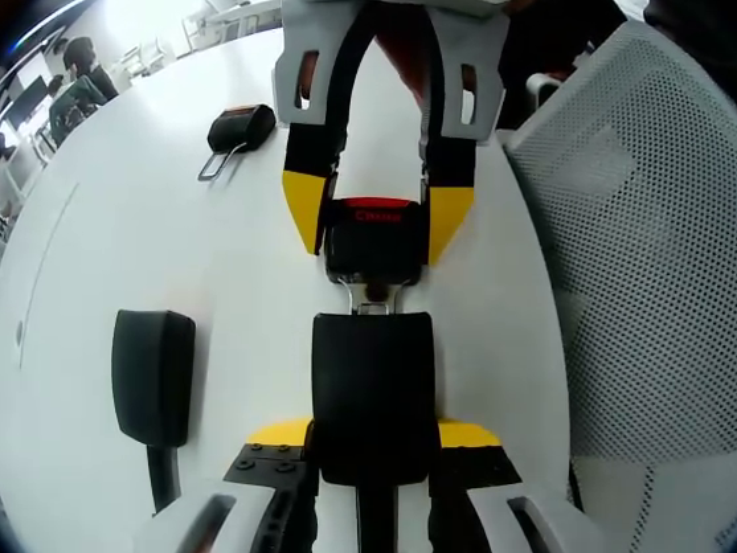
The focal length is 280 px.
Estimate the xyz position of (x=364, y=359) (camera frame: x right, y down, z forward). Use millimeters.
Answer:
(-1, 30, 97)

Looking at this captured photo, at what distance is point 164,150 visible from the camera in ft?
0.682

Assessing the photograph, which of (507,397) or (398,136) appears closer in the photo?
(507,397)

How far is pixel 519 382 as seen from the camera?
0.123 meters

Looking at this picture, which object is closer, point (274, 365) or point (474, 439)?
point (474, 439)

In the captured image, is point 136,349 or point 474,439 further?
point 136,349

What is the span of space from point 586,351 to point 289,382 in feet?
0.580

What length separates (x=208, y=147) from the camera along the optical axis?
0.201 m

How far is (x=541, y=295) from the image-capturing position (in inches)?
5.61

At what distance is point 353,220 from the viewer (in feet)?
0.445

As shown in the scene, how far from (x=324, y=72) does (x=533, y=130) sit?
0.176 m

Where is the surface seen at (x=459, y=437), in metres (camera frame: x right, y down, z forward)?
(0.032, 0.057, 0.084)

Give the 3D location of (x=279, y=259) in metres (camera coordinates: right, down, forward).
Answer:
(-0.050, -0.009, 0.152)

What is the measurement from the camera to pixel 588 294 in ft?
0.458

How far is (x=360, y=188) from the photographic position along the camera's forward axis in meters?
0.173

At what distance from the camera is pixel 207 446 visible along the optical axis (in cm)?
10.9

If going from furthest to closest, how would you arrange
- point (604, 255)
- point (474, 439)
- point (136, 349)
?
point (604, 255)
point (136, 349)
point (474, 439)

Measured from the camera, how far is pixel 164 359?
107mm

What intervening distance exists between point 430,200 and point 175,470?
0.199 metres

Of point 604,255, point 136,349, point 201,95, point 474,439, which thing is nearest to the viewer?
point 474,439

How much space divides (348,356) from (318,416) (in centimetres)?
2.6

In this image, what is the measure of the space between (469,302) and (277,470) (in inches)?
4.69

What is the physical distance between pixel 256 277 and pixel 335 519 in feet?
0.443
